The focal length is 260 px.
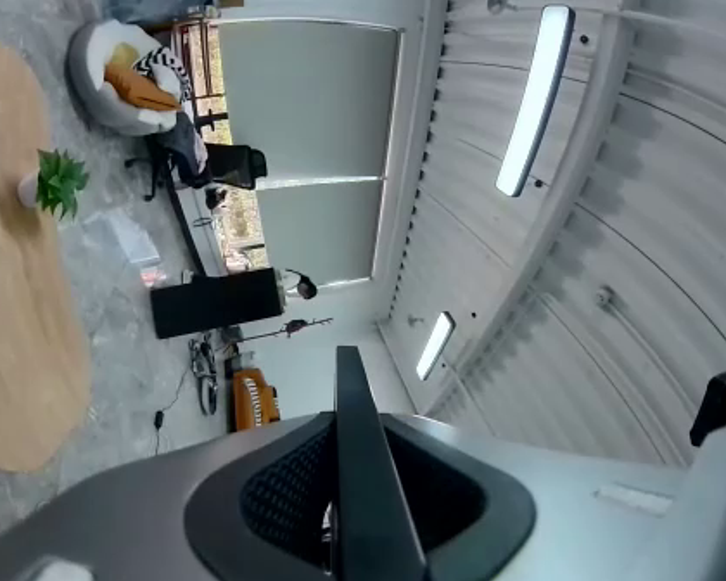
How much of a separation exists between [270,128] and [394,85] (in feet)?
4.55

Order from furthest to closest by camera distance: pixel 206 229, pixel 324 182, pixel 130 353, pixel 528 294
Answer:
pixel 324 182, pixel 206 229, pixel 528 294, pixel 130 353

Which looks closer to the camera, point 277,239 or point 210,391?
point 210,391

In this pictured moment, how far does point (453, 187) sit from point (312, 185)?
1571 millimetres

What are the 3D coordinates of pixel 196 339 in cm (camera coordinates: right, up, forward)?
(-173.0, -51.6, 238.6)

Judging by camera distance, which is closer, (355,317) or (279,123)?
(279,123)

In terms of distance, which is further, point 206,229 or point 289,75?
point 206,229

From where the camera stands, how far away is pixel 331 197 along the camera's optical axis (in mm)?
3064

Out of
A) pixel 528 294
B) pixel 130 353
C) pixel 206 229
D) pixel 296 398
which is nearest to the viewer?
pixel 130 353

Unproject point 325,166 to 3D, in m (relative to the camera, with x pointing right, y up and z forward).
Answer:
(-0.415, 1.412, 2.779)

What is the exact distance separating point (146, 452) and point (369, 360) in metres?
3.43

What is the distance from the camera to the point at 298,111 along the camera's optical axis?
226.2 centimetres

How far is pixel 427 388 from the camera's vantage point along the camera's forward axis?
3468mm

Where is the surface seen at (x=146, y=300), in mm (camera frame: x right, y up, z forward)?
(-1609, -70, 1583)

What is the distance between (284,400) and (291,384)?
0.27 metres

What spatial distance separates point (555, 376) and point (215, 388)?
3.06 metres

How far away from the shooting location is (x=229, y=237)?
297.9cm

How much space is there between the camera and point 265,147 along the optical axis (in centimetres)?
240.3

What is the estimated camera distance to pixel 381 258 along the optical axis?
12.757ft

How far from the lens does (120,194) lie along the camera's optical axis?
1317 mm

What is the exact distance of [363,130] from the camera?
2618 millimetres

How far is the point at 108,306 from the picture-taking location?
1.12 metres

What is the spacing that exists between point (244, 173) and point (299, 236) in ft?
3.90
